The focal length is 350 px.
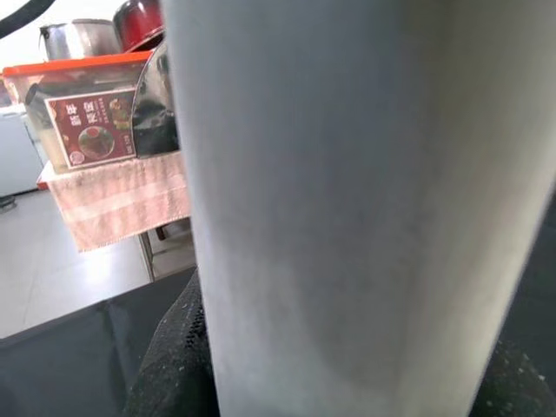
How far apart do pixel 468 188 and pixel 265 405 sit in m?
0.050

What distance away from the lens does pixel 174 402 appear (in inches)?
2.39

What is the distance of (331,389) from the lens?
0.058 m

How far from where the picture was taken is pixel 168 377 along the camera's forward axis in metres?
0.063

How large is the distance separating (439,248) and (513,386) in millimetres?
38

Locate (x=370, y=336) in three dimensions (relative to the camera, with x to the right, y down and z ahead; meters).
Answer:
(0.014, 0.020, 0.054)

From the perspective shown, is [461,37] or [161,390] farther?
[161,390]

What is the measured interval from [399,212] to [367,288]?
1.2 cm

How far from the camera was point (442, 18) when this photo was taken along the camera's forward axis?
0.038 meters

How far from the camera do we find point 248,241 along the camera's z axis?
0.169 feet

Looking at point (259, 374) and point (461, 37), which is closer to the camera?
point (461, 37)

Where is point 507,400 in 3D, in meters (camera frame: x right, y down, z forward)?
(0.041, 0.035, 0.064)

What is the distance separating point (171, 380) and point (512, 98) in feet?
0.223

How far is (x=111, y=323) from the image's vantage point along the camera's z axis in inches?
13.51

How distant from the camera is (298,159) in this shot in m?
0.044

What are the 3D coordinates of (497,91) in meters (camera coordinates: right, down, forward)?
(0.026, -0.013, 0.042)

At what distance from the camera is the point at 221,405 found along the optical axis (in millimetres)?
66

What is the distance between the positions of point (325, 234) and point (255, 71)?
23 mm

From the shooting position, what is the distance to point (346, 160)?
44 mm
